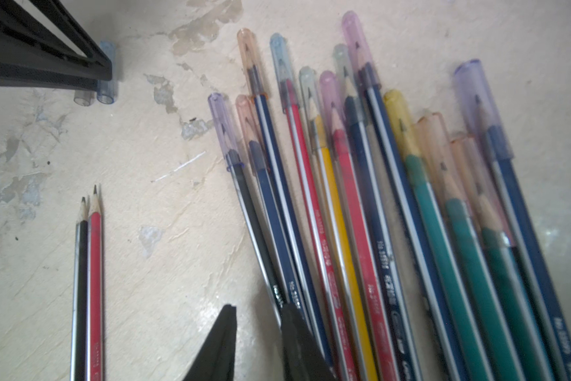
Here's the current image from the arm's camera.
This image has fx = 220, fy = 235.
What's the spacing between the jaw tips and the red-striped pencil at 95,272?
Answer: Approximately 109 mm.
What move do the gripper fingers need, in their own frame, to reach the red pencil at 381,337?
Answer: 52 mm to the right, 5 mm down and 3 mm back to get there.
